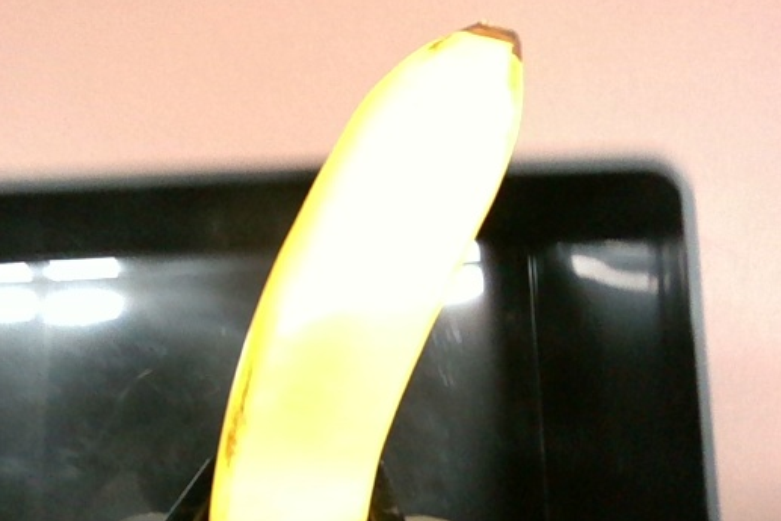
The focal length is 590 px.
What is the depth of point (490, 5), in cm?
26.9
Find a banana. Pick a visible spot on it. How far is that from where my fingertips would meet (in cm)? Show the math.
Where the fingertips would meet: at (294, 511), depth ~ 16.4 cm
Banana: at (402, 194), depth ~ 11.2 cm
Forward = object depth - fingertip depth = 11.2 - 16.4 = -5.2 cm
Right of the fingertips ~ 2.4 cm
Down from the fingertips ~ -8.1 cm
Straight-line distance = sqrt(forward**2 + right**2 + down**2) = sqrt((-5.2)**2 + 2.4**2 + (-8.1)**2) = 9.9 cm
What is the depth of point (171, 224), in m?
0.22
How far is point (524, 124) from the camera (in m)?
0.27
